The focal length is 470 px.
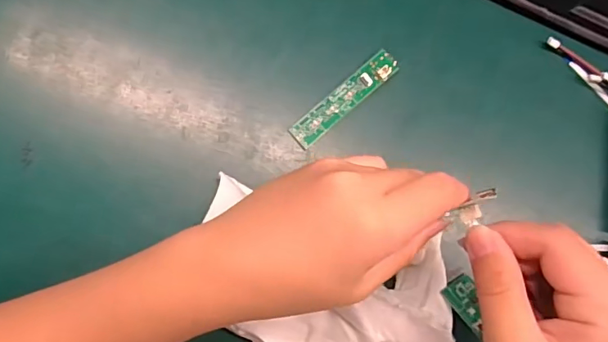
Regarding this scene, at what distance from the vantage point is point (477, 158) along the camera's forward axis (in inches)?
12.68

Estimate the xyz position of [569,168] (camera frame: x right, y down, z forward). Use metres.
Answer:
(0.180, -0.002, 0.335)

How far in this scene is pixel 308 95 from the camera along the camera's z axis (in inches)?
11.96

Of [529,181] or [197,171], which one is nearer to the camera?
[197,171]

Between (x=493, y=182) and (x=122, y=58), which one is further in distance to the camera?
(x=493, y=182)

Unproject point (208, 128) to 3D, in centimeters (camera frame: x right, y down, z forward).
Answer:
(-6.0, -2.7, 29.2)

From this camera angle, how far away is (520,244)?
207mm

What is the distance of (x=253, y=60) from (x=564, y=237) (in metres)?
0.20

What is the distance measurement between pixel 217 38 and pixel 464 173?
0.18 m

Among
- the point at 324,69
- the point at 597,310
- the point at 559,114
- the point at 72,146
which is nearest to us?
the point at 597,310

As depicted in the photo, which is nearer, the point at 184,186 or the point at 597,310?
the point at 597,310

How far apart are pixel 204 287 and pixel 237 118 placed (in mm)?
129

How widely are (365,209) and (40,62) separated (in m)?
0.22

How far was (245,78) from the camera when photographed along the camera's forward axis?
29.9cm

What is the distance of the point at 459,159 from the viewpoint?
12.49 inches

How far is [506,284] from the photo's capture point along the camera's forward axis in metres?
0.20

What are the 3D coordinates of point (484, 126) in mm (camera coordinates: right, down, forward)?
(120, -30, 326)

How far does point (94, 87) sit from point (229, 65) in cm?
8.4

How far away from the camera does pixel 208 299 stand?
0.638ft

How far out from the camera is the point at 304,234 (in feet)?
0.62

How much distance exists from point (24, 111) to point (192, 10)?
121 millimetres

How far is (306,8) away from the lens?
12.19 inches

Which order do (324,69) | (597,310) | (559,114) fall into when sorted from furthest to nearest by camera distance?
(559,114), (324,69), (597,310)
